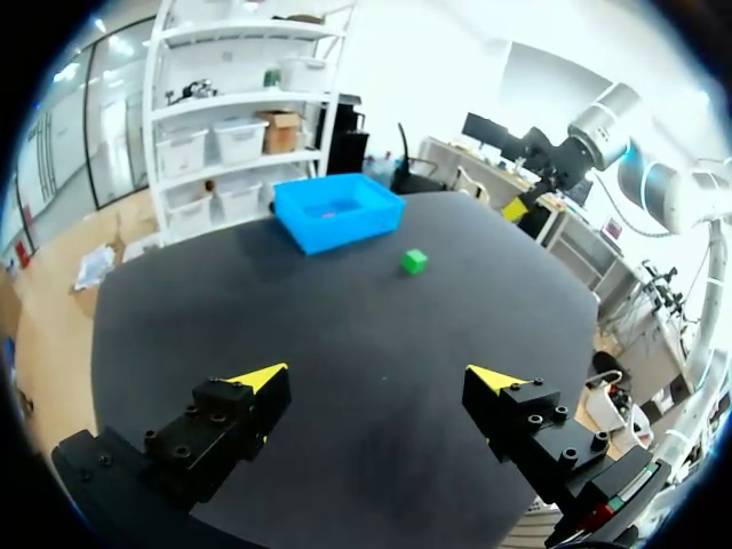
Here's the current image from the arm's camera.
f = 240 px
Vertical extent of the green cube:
28 mm.
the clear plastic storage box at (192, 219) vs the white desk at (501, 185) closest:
The clear plastic storage box.
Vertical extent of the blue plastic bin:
71 mm.
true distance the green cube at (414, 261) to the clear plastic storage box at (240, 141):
1223 mm.
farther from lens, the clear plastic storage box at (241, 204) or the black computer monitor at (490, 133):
The black computer monitor.
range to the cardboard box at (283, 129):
1156 mm.
